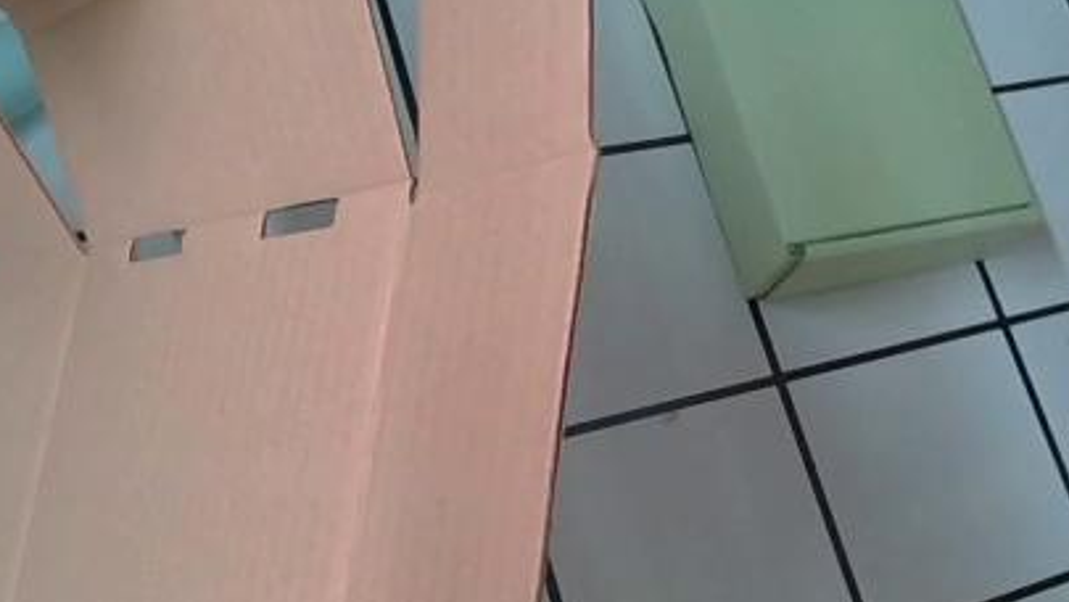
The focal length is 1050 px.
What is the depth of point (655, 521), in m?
0.351
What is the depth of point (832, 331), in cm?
39.0
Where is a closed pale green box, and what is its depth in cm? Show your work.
Pixel: (848, 77)
Endpoints: (685, 121), (967, 22)
Size in the image = sqrt((967 - 685)^2 + (121 - 22)^2) = 299 px
True size ≈ 11.4 cm
Depth = focal length * true size / size in the image = 1050 * 11.4 / 299 = 40.0 cm
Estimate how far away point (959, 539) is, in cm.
37.9
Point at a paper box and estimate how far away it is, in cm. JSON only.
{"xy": [217, 492], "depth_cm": 16.1}
